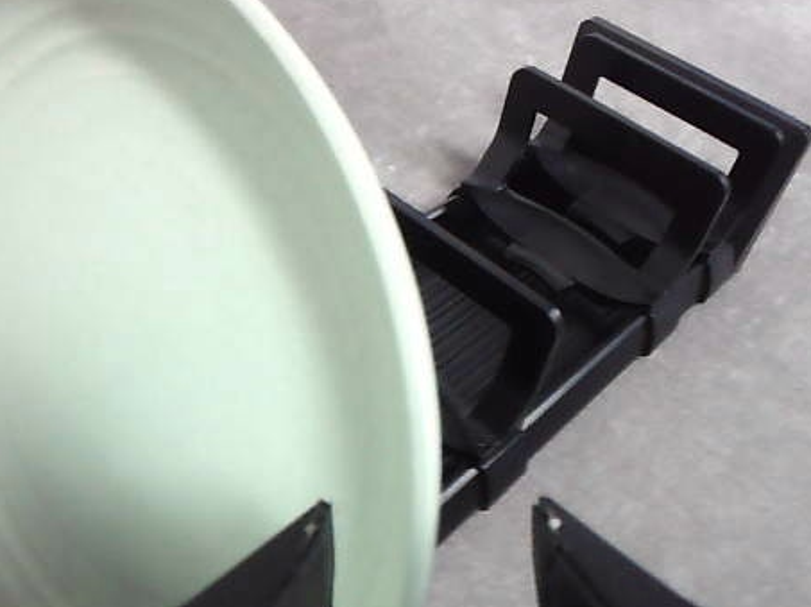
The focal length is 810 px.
> Work out how far left or right the pale green round plate @ (140, 339) is from the claw. I need it in inches.
2.6 in to the left
> How far ahead along the tool axis is the pale green round plate @ (140, 339) from the TCP (inches)?
2.4 in
